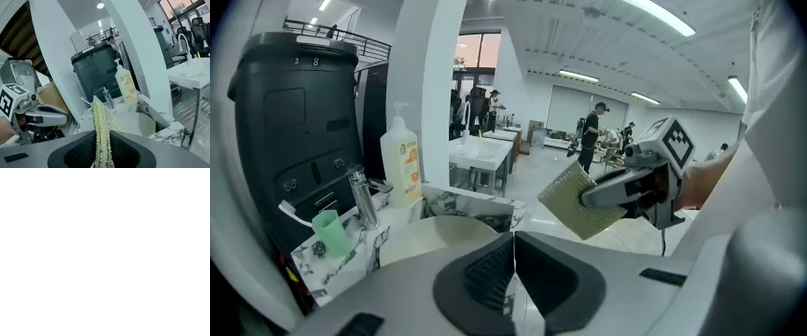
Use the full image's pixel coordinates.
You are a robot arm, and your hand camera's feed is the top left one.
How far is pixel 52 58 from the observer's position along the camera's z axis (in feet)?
2.783

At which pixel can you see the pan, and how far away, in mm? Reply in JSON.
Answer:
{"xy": [142, 123], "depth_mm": 429}

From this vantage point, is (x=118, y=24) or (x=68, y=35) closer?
(x=118, y=24)

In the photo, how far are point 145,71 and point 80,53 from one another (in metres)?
0.669

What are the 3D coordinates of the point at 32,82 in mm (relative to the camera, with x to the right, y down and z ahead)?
(-1402, -57, 1258)

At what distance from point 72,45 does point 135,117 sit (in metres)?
1.912

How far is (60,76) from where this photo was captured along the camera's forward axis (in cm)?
86.8

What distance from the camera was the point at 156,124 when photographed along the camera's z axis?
0.325m

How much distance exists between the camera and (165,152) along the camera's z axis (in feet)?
0.136

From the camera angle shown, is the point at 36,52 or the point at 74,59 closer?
the point at 74,59

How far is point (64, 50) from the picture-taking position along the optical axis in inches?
48.81

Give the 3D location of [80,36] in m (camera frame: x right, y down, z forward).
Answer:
(-0.585, -1.160, 1.798)

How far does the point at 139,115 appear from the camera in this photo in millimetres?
471

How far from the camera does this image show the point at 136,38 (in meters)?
0.549

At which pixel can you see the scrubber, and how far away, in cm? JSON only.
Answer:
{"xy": [101, 150], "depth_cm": 8.2}

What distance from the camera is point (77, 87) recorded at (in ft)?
3.920

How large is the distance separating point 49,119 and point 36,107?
0.064 meters

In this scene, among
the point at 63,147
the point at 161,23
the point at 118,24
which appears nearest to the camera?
the point at 63,147

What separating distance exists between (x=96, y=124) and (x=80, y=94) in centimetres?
115.2
